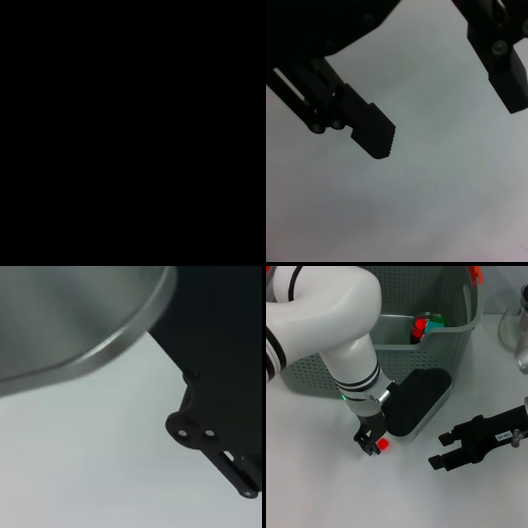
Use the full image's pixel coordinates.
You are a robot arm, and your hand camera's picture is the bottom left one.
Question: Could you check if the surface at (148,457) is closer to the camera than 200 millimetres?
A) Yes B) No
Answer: B) No

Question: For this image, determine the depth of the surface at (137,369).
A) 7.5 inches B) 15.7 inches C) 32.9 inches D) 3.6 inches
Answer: B) 15.7 inches

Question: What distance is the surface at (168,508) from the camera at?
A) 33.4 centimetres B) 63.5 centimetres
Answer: A) 33.4 centimetres

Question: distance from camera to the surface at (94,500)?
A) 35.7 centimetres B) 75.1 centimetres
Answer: A) 35.7 centimetres

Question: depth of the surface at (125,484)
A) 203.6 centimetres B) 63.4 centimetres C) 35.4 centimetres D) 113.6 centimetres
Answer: C) 35.4 centimetres

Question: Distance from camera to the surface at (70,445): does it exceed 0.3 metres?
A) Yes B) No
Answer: A) Yes

